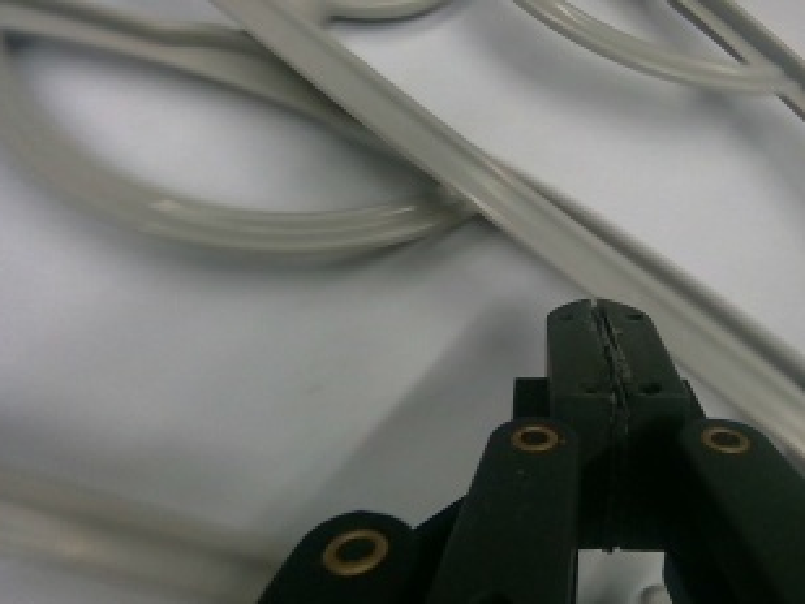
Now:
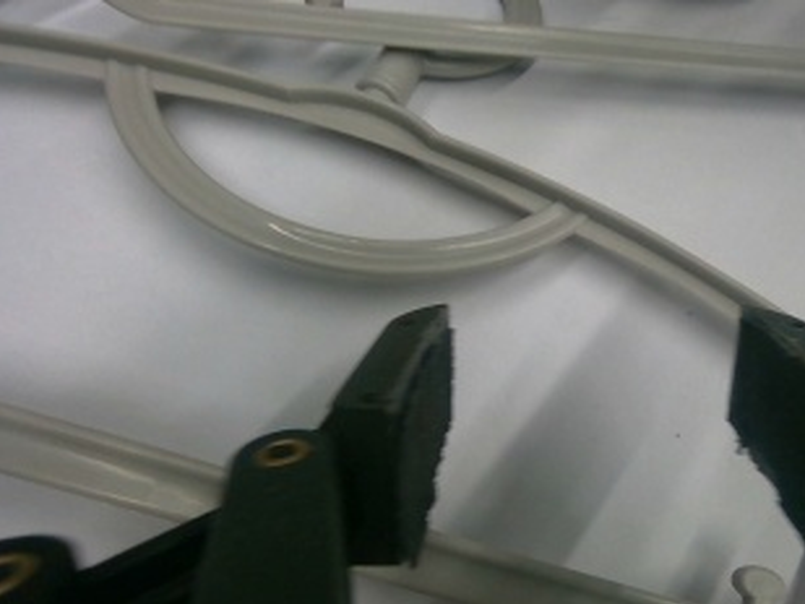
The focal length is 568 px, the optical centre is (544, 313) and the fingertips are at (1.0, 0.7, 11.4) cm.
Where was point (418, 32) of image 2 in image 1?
out of view
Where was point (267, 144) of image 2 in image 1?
[142, 94]
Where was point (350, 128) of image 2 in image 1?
[235, 77]
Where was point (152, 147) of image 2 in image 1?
[12, 113]
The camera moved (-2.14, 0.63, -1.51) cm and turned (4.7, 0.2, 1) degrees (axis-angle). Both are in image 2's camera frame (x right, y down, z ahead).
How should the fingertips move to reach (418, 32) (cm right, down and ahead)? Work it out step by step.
In image 1: out of view, so can't triangulate
Estimated depth ≈ 16.2 cm
Right of the camera = (x - centre x) * depth / focal length = (418 - 544) * 16.2 / 568 = -3.6 cm
Down from the camera = (y - centre y) * depth / focal length = (32 - 313) * 16.2 / 568 = -8.0 cm
From the fingertips = (right, down, depth) - fingertips = (-3.6, -8.0, 16.2) - (1.0, 0.7, 11.4) = (-4.6, -8.7, 4.8) cm
Is that point where the fingertips would close? no
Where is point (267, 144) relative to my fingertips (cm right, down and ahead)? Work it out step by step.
In image 1: (142, 94)
Lens distortion: small
Without the rotation = (142, 94) rotated by (-4.7, -0.2, -1) degrees = (147, 152)
Shift in x = 147 - 267 = -120 px
Pixels from centre = 147 - 544 = -397 px
Depth = (focal length * move right - pixels from centre * move ahead) / shift = (568 * (-2.14) - (-397) * (-1.51)) / (-120) = (-1215.52 - 599.47) / (-120) = -1814.99 / (-120) = 15.1 cm
Right of the camera = (x - centre x) * depth / focal length = (267 - 544) * 15.1 / 568 = -7.4 cm
Down from the camera = (y - centre y) * depth / focal length = (144 - 313) * 15.1 / 568 = -4.5 cm
From the fingertips = (right, down, depth) - fingertips = (-7.4, -4.5, 15.1) - (1.0, 0.7, 11.4) = (-8.4, -5.2, 3.7) cm
Is that point where the fingertips would close? no
